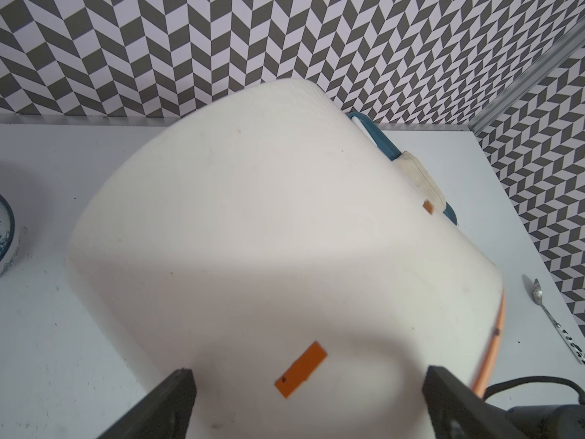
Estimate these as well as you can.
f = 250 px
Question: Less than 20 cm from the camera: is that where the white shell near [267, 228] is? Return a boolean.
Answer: true

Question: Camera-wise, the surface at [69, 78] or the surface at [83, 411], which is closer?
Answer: the surface at [83, 411]

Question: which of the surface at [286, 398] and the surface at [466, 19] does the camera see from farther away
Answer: the surface at [466, 19]

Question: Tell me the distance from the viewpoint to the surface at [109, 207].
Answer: around 11.6 cm

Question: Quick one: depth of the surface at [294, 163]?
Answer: around 12.4 cm

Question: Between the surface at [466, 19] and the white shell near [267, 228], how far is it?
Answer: around 52.1 cm

